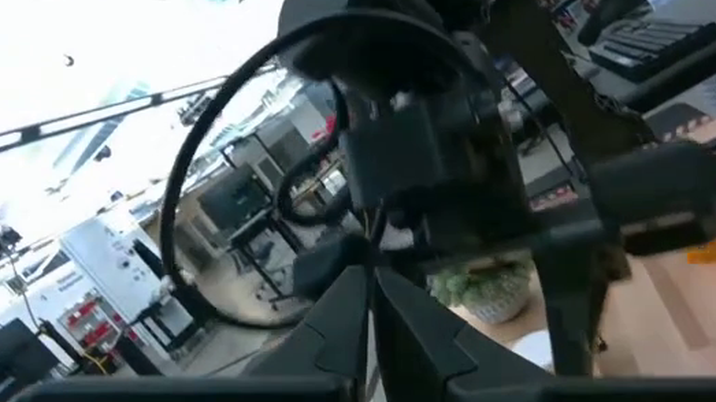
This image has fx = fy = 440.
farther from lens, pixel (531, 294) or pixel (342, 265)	Pixel (531, 294)
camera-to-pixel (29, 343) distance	275.4 cm
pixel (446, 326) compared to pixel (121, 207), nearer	Pixel (446, 326)
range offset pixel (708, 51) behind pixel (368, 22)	64.1 cm
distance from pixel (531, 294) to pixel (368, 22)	55.5 cm
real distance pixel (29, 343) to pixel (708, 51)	360.3 cm
